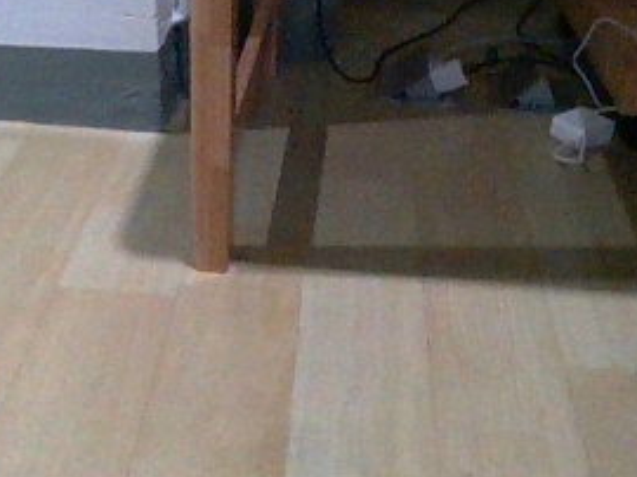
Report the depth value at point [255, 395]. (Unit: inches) ~32.2 inches
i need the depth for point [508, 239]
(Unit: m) ~1.038 meters
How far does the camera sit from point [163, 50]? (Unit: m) ~1.198 meters
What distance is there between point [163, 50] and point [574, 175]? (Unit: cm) ~53.7 centimeters
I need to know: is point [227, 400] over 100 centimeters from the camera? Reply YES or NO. NO
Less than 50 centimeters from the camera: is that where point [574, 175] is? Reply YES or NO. NO
